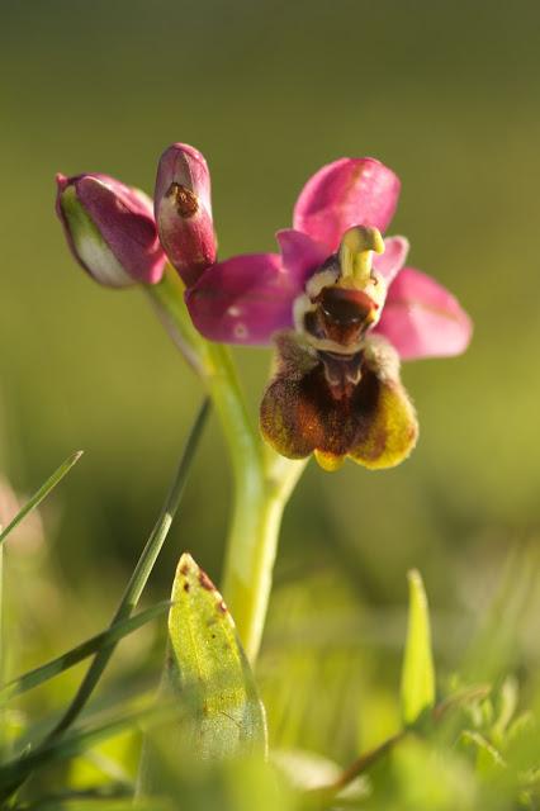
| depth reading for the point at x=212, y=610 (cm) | 15.7 |
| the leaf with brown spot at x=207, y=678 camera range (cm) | 15.7 |
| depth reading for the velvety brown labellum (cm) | 18.3 |
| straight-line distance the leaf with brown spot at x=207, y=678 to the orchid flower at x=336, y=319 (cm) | 3.8 |
